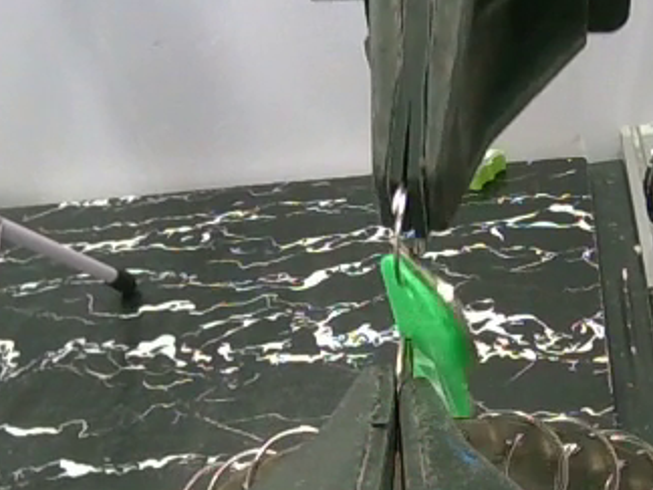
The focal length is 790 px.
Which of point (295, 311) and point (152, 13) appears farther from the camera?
point (152, 13)

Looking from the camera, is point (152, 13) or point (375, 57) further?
point (152, 13)

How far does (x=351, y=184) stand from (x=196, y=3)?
225mm

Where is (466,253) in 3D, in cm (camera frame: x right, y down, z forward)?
(11.8, 0.7, 65.7)

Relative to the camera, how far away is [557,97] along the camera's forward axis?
76.5cm

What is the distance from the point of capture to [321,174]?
33.40 inches

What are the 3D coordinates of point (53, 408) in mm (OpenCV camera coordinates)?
(-203, 123, 606)

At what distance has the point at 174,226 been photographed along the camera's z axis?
2.653ft

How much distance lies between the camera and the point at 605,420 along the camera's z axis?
1.540 feet

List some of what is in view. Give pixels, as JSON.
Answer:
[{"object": "green key", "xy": [432, 331]}]

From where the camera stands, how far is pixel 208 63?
31.90 inches

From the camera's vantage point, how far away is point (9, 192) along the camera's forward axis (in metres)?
0.982

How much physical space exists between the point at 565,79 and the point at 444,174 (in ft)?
2.227

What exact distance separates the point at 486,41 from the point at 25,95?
2.739 ft

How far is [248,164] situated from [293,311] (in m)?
0.271

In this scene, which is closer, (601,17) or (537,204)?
(601,17)

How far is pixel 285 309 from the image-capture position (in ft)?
2.124

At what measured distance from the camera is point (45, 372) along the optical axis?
2.123ft
